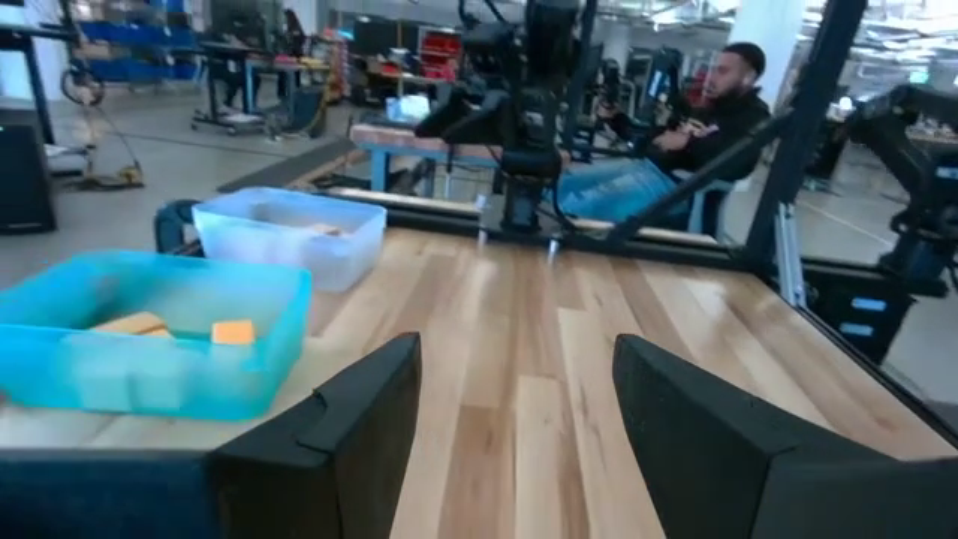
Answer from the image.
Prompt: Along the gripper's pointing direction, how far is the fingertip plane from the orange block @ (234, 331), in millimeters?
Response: 240 mm.

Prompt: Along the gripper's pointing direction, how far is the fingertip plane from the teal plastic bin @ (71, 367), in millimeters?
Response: 166 mm.

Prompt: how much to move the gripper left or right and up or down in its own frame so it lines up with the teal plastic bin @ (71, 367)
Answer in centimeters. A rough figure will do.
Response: 27 cm to the left and 10 cm down.

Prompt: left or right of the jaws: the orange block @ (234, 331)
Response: Left.

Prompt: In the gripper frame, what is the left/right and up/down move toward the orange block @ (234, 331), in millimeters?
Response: 204 mm to the left and 115 mm down.

